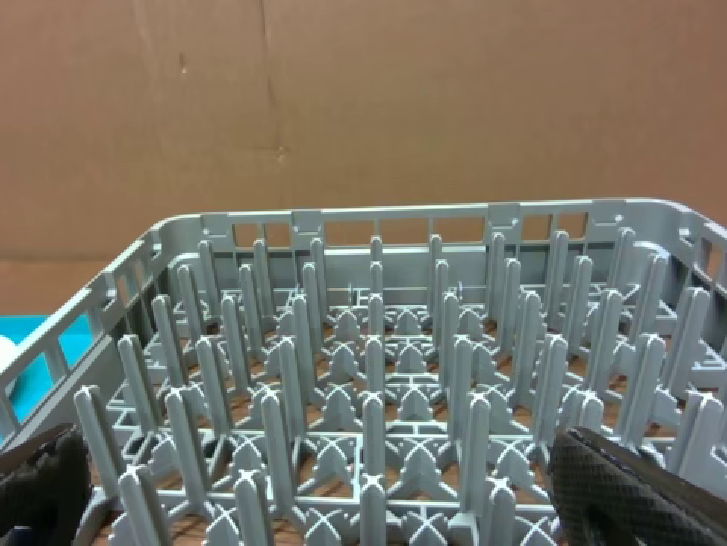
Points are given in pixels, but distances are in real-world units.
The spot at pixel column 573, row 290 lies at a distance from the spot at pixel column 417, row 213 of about 15.0 cm.
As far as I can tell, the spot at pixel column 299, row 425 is 32.1 cm from the camera.
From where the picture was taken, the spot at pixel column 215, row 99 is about 55.6 cm away.
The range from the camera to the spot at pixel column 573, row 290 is 41.3 cm.
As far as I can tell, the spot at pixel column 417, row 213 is 47.0 cm from the camera.
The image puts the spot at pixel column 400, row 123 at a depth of 55.9 cm.
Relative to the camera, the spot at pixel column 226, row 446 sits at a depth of 31.8 cm.
